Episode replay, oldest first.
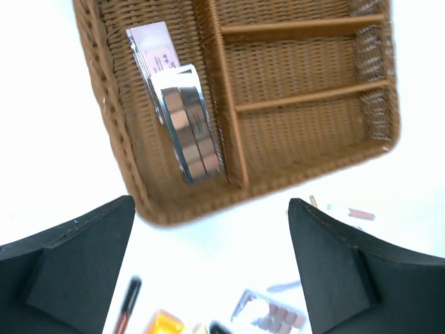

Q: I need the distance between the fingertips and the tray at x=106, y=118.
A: Roughly 15.4 centimetres
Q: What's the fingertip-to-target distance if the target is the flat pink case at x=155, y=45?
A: Roughly 22.2 centimetres
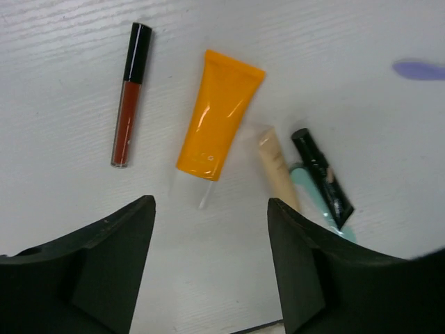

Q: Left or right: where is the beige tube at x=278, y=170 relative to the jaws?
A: Right
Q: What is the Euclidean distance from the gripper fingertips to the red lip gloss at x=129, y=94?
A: Roughly 10.2 centimetres
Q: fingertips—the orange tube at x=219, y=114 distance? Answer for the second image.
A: Roughly 7.8 centimetres
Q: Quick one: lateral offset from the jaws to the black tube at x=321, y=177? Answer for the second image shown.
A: 8.9 centimetres to the right
